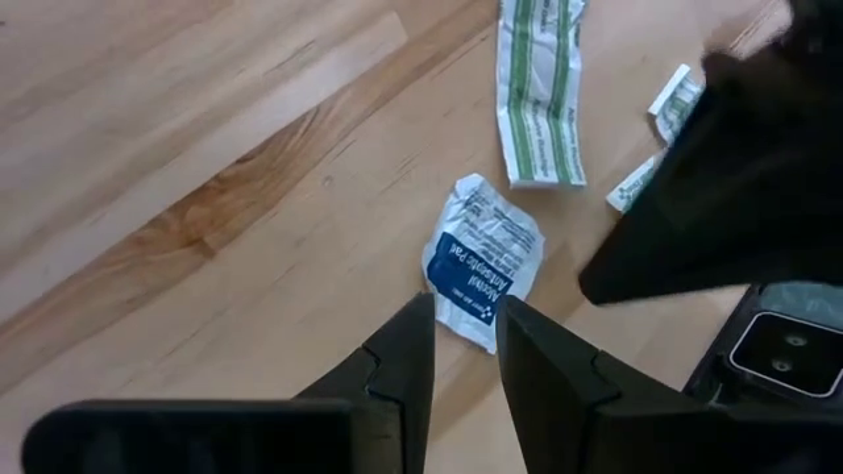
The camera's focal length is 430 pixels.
How far does the hand have to reach forward to get level with the narrow white-and-green strip packet near <540, 63>?
1. 0.070 m
2. 0.020 m
3. 0.037 m
4. 0.131 m
1. 0.070 m
Checking alignment with the narrow white-and-green strip packet near <540, 63>: does the arm go left or right?
1. left
2. right
2. right
